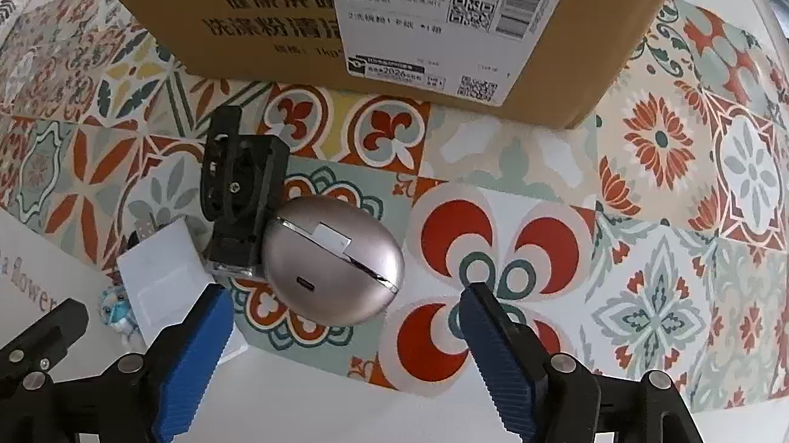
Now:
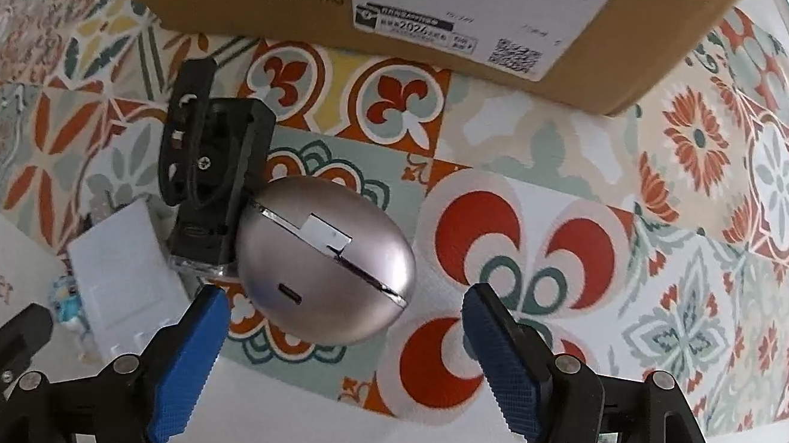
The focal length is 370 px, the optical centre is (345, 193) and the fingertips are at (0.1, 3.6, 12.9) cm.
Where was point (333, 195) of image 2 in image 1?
[337, 208]
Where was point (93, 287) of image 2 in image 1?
[139, 293]
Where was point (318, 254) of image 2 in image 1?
[326, 253]
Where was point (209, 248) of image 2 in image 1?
[241, 254]
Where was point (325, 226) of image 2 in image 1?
[331, 232]
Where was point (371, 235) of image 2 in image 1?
[369, 238]
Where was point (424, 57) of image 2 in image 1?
[407, 93]
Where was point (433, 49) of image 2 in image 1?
[413, 87]
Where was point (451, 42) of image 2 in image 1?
[426, 81]
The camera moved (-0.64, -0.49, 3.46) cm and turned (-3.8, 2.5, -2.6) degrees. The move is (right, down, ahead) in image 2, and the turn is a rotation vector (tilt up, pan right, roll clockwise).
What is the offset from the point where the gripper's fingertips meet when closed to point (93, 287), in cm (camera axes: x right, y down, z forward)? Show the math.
Same point in image 1: (139, 293)
Lens distortion: too large to triangulate
Depth by eye ≈ 12.6 cm
Right of the camera ≈ -10.7 cm
Down from the camera ≈ 4.0 cm
From the fingertips = (right, down, depth) - fingertips = (-10.7, 4.0, 12.6) - (0.1, 3.6, 12.9) = (-10.8, 0.4, -0.3) cm
If I closed now, would that point be between the fingertips? no
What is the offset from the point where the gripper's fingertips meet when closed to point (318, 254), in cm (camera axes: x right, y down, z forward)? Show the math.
Same point in image 1: (326, 253)
Lens distortion: small
Corrected for the turn = (326, 253) rotated by (3.8, -2.5, 2.6) degrees = (308, 227)
Parallax in y = 227 - 254 = -27 px
Pixels from centre = 227 - 193 = 34 px
Depth = (focal length · move down - pixels from centre · move ahead) / parallax = (370 · (-0.49) - 34 · 3.46) / (-27) = (-181.3 - 117.64) / (-27) = -298.94 / (-27) = 11.1 cm
Right of the camera = (x - centre x) · depth / focal length = (318 - 345) · 11.1 / 370 = -0.8 cm
Down from the camera = (y - centre y) · depth / focal length = (254 - 193) · 11.1 / 370 = 1.8 cm
From the fingertips = (right, down, depth) - fingertips = (-0.8, 1.8, 11.1) - (0.1, 3.6, 12.9) = (-0.9, -1.8, -1.8) cm
If I closed now, would that point be between the fingertips? no
